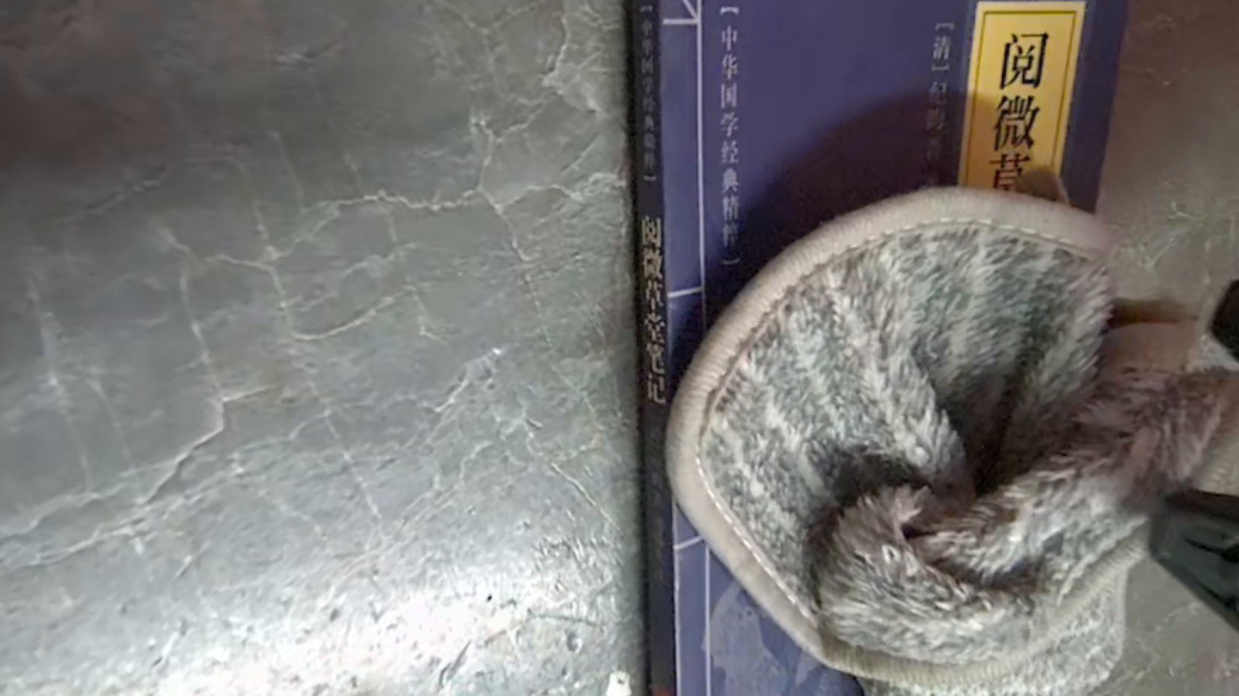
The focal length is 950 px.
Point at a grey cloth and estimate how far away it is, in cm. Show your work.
Location: (940, 425)
Opposite edges: (788, 630), (1112, 292)
Size in pixels = √((1112 − 788)² + (630 − 292)²) = 468 px
Actual size ≈ 9.7 cm
Distance = focal length × actual size / size in pixels = 950 × 9.7 / 468 = 19.7 cm
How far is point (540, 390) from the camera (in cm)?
18.8
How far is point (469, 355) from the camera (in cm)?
17.9
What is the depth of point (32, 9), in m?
0.137
